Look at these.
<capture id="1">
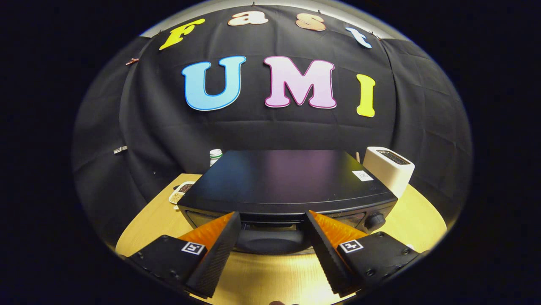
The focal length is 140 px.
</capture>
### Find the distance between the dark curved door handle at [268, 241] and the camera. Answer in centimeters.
Around 11.6 centimetres.

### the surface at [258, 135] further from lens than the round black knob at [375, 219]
Yes.

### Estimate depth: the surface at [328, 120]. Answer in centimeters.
Around 65.3 centimetres.

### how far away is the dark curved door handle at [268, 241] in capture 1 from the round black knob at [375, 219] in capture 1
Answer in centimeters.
Around 15.8 centimetres.

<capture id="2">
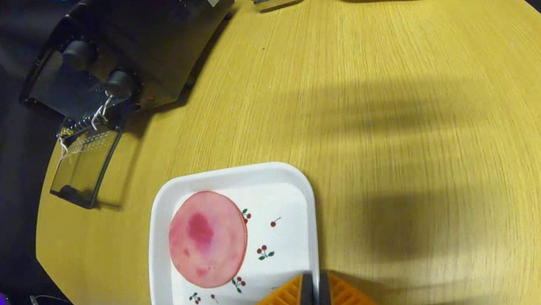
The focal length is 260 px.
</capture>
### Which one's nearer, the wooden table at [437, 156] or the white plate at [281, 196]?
The wooden table.

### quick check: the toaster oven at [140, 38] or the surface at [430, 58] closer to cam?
The surface at [430, 58].

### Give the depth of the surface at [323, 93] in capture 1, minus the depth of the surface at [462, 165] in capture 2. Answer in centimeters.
45.8 centimetres.

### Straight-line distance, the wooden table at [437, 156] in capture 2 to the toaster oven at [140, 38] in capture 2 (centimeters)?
Around 30.5 centimetres.

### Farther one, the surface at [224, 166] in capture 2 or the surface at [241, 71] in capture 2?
The surface at [241, 71] in capture 2.

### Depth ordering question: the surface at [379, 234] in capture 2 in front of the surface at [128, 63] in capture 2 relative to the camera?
Yes.

